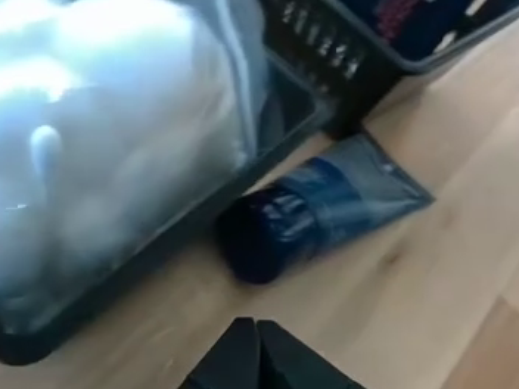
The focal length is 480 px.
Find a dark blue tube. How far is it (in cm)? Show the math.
Location: (320, 214)
Edge pixels: (298, 165), (337, 247)
Size in the image = sqrt((337 - 298)**2 + (247 - 165)**2) = 91 px
Real size ~ 3.2 cm
Distance = focal length * real size / size in the image = 480 * 3.2 / 91 = 16.9 cm
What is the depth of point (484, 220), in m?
0.21
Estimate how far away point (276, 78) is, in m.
0.14
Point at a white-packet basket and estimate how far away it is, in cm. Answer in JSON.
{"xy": [121, 273], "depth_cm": 10.2}
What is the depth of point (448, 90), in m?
0.25
